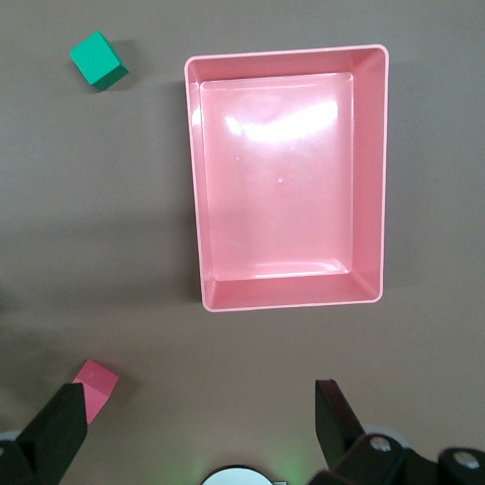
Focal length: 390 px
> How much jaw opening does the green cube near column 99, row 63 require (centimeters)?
5.0 centimeters
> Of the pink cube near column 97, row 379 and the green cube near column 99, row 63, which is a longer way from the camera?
The pink cube
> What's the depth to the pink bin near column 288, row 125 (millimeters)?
563 millimeters
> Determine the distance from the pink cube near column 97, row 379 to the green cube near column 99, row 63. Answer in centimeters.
46.9 centimeters
